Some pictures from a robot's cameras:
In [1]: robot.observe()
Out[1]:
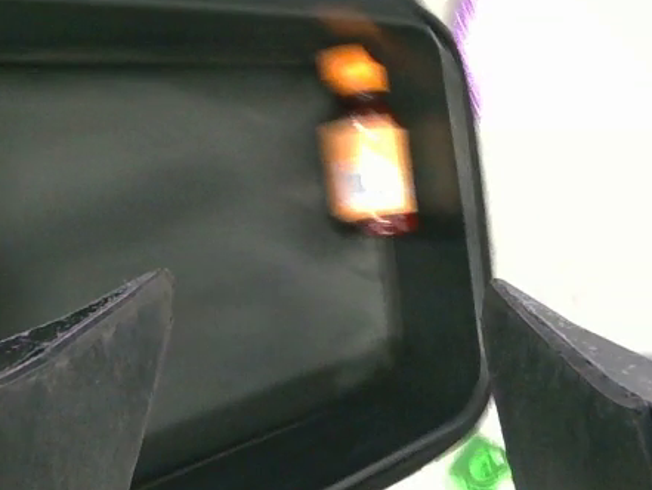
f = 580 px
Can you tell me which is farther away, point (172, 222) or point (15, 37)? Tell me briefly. Point (172, 222), I'd say.
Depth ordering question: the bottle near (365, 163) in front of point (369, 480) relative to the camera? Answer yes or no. no
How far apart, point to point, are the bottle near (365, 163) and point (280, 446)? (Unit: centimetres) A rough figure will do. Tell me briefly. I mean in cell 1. Roughly 15 centimeters in a straight line.
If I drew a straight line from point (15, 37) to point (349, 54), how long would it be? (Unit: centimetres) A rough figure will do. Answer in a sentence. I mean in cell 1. That's roughly 16 centimeters.
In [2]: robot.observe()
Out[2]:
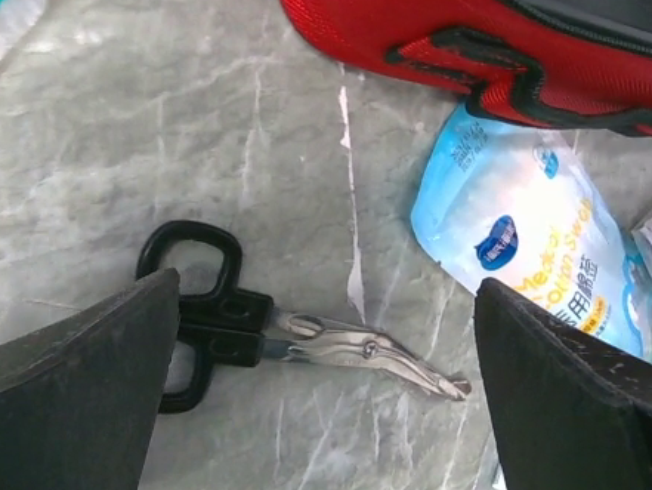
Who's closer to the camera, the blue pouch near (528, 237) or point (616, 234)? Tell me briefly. the blue pouch near (528, 237)
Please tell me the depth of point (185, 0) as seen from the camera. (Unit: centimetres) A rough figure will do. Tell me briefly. Around 18 centimeters.
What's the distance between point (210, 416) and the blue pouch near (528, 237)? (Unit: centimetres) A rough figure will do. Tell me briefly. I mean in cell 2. About 14 centimeters, straight-line.
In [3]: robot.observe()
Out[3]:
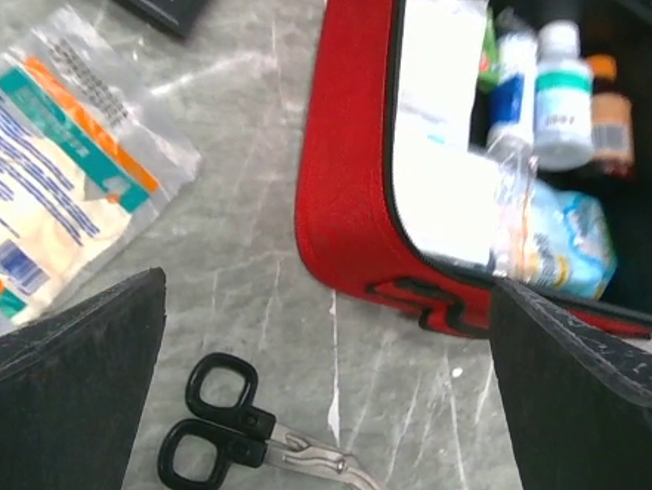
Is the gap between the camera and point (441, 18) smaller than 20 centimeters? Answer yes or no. no
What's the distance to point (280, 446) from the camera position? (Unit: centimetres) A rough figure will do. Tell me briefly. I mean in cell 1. 30 centimeters.
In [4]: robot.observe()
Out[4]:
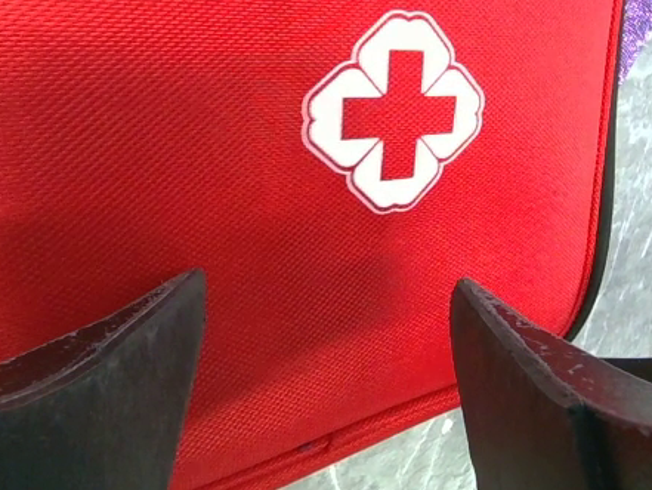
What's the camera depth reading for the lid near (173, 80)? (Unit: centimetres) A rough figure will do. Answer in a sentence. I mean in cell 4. It's 13 centimeters away.
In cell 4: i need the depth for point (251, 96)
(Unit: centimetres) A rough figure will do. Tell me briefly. Somewhere near 14 centimeters.
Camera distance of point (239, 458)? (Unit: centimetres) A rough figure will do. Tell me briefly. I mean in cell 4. Estimated at 17 centimeters.
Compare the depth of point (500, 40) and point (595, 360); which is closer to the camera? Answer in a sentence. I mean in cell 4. It looks like point (595, 360) is nearer.
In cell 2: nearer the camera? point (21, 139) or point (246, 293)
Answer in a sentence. Point (21, 139) is nearer.
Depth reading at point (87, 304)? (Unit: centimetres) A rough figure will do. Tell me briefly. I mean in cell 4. Estimated at 14 centimeters.
